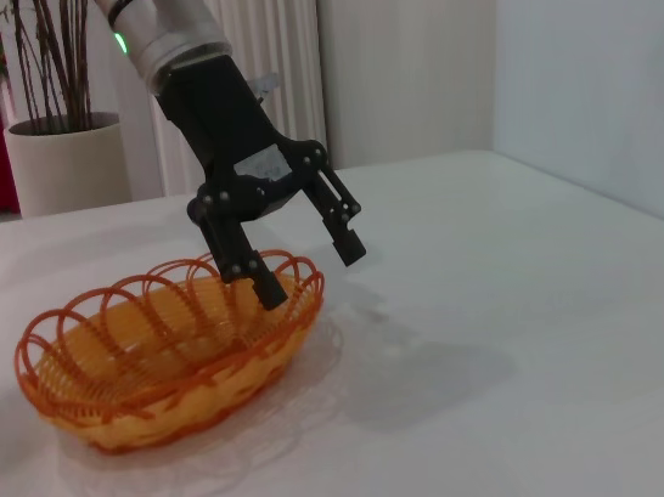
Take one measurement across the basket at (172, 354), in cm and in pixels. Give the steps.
Physical span ≈ 15.1 cm
Edges: (32, 403), (322, 295)
Span in the image = √((322 - 32)² + (403 - 295)²) = 309 px
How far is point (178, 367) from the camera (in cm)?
42.3
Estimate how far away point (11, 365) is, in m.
0.44
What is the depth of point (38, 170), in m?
1.94
